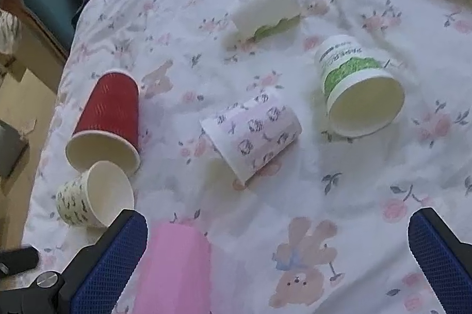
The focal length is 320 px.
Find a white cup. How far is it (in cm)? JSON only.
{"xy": [265, 9], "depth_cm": 37.0}
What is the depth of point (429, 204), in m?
0.232
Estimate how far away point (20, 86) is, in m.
1.638
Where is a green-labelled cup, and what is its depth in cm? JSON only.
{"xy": [356, 93], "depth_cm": 25.2}
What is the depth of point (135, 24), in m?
0.511
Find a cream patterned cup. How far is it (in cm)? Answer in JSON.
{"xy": [93, 196], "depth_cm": 26.0}
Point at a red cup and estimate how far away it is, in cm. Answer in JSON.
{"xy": [106, 122], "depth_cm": 30.0}
